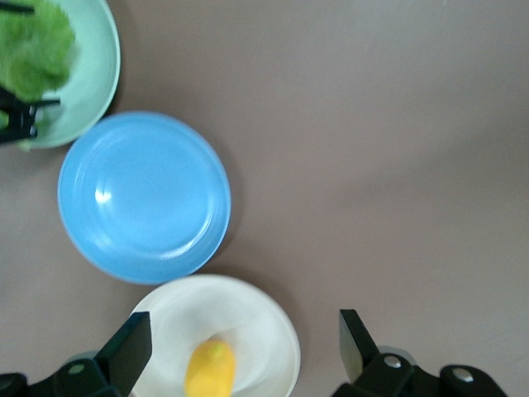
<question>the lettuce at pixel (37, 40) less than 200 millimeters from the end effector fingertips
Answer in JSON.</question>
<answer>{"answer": false}</answer>
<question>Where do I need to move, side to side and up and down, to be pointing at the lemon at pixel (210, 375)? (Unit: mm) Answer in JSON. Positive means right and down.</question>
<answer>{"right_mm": -52, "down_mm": 164}</answer>
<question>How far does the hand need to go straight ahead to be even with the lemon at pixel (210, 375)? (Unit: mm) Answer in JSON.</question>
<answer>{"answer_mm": 183}</answer>
